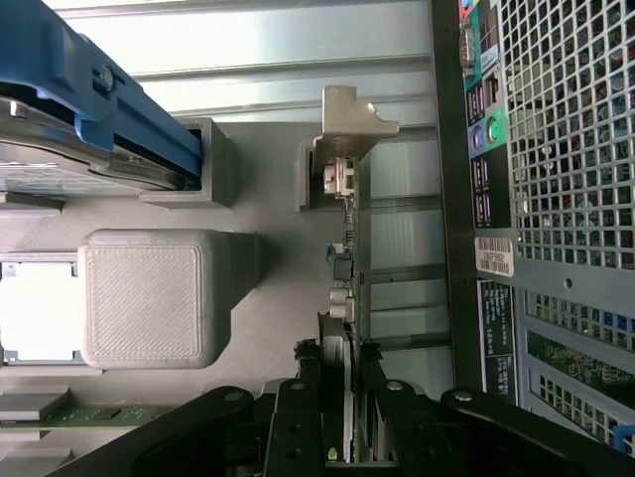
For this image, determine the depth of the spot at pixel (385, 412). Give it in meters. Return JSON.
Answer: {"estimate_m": 0.094}
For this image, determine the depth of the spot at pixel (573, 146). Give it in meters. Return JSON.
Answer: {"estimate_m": 0.129}
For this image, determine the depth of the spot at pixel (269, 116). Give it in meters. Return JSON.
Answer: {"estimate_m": 0.221}
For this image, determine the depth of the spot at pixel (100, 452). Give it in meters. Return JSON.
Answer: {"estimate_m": 0.077}
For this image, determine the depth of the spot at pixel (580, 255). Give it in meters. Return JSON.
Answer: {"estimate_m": 0.129}
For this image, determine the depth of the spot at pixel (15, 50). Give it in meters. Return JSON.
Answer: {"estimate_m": 0.064}
